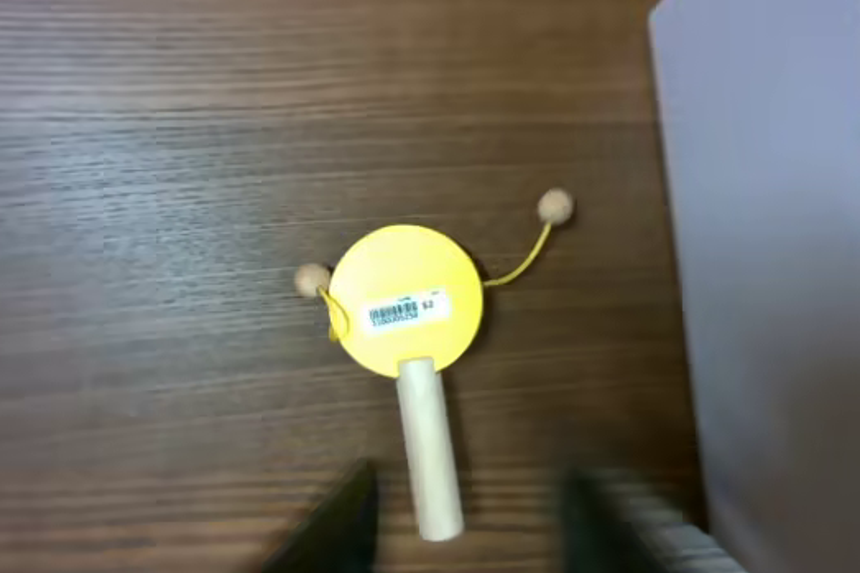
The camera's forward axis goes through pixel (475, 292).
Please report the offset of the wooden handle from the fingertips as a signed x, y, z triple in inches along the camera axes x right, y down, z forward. -0.6, 0.1, 2.9
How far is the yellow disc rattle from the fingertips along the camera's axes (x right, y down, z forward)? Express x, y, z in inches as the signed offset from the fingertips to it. -0.9, -1.3, 3.1
